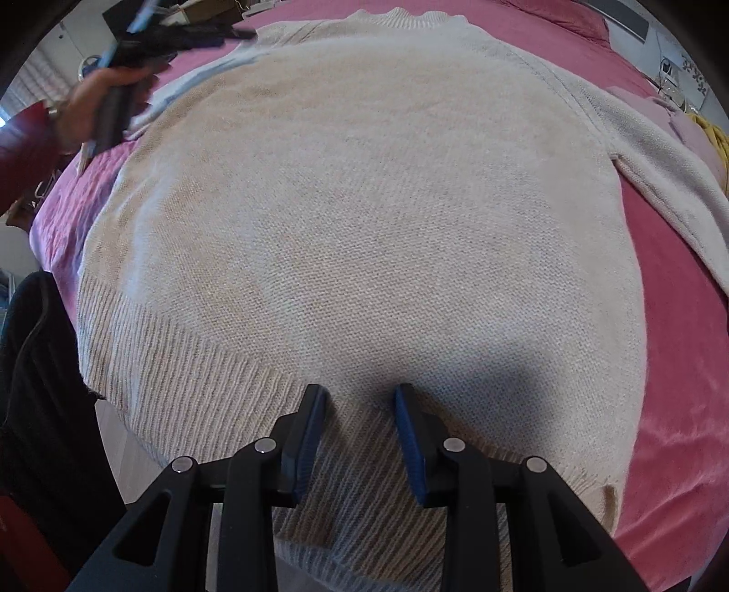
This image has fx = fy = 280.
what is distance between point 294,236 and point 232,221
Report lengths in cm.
4.6cm

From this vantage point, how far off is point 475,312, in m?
0.125m

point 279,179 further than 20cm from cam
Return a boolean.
false

